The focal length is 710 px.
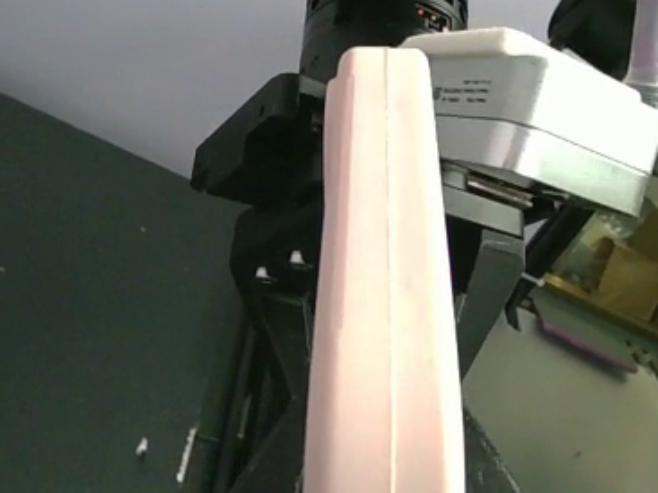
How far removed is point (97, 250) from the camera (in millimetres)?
602

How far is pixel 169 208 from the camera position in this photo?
0.696 m

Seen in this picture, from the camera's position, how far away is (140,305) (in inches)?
22.72

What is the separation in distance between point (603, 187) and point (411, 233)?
3.20 inches

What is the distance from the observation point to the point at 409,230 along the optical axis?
3.01 inches

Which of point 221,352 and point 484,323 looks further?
point 221,352

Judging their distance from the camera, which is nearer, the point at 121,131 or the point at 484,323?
the point at 484,323

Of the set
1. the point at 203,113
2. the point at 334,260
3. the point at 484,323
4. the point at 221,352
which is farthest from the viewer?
the point at 203,113

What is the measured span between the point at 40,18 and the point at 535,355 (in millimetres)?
657

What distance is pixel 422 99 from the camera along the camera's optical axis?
90mm

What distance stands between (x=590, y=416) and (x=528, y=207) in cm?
63.7

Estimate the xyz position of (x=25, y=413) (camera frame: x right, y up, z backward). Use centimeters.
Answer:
(-18.7, -10.2, -45.7)

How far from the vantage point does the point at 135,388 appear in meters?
0.513

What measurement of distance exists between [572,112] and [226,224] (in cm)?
60.4

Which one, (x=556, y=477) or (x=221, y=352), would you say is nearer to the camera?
(x=221, y=352)

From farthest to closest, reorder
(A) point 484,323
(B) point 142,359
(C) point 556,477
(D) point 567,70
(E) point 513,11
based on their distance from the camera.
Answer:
(E) point 513,11, (C) point 556,477, (B) point 142,359, (A) point 484,323, (D) point 567,70

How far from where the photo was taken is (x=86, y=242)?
0.602 m

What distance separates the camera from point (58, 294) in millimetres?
543

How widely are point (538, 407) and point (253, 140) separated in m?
0.631

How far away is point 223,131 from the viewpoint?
0.674ft

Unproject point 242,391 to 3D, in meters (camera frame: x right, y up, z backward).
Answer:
(-0.065, -0.110, -0.558)

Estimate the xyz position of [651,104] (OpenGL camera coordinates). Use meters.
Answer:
(0.071, 0.031, -0.147)
